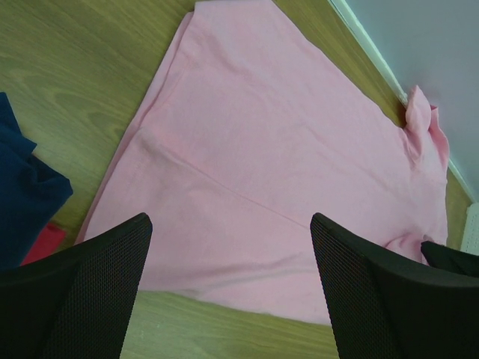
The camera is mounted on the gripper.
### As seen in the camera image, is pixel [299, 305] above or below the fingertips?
below

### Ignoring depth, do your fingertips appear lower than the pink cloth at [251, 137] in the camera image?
yes

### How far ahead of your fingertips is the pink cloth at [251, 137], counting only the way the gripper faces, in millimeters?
169 millimeters

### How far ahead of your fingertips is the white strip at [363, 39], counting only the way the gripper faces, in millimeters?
377 millimeters

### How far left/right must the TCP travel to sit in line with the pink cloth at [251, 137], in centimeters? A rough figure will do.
2 centimeters to the right

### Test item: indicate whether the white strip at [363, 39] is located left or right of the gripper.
right

